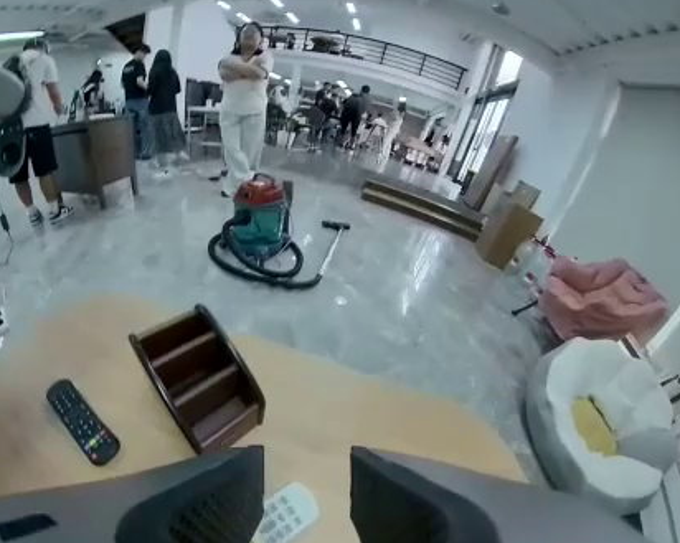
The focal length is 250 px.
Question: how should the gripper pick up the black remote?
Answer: close the jaws gently across its narrow sides near the middle, so no buttons get pressed.

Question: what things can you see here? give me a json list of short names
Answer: ["black remote", "white remote", "dark brown wooden organizer", "light wood table", "vacuum cleaner", "cardboard box", "white round chair", "pink draped seat", "desk", "people", "balcony railing"]

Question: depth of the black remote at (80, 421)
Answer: ~18.1 cm.

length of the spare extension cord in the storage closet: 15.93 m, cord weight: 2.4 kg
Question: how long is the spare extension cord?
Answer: 15.93 m

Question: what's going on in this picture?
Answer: a gripper hovers over a wooden table with a few items on it, in a big bright room where people are standing around and a vacuum cleaner sits on the shiny floor.

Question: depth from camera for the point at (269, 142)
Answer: ~387.7 cm.

